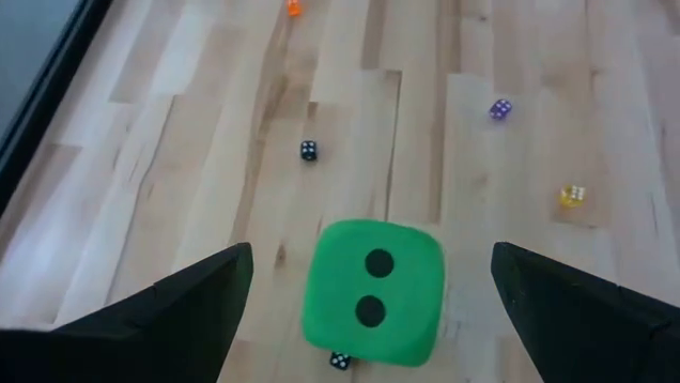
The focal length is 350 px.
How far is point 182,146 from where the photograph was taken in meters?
0.338

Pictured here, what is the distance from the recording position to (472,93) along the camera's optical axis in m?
0.328

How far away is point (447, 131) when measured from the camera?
1.035ft

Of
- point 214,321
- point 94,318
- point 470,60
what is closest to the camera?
point 94,318

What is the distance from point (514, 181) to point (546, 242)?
5.5 centimetres

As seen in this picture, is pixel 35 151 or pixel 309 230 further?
pixel 35 151

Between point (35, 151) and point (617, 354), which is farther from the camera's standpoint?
point (35, 151)

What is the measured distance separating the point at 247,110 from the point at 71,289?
0.722 ft

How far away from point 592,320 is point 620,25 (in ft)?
1.324

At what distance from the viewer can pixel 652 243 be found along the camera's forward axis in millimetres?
261

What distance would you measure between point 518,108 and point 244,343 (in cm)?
31.1

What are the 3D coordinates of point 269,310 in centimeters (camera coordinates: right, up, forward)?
(-5.5, -9.4, 27.1)

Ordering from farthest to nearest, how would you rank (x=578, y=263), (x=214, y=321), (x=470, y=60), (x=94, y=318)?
(x=470, y=60) → (x=578, y=263) → (x=214, y=321) → (x=94, y=318)

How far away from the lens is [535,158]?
0.297 m

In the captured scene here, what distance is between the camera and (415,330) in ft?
0.607

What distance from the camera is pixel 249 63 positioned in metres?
0.368

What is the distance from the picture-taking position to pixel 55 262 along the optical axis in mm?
304

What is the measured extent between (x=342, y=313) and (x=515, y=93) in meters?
0.264

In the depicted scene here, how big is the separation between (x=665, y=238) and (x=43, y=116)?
1.903ft

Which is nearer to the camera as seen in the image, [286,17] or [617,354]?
[617,354]

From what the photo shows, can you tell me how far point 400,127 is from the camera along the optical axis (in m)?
0.321

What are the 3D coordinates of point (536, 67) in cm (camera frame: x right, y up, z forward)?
(19.0, 11.9, 33.1)

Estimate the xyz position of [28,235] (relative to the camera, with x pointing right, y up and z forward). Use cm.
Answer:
(-28.6, -4.1, 31.7)
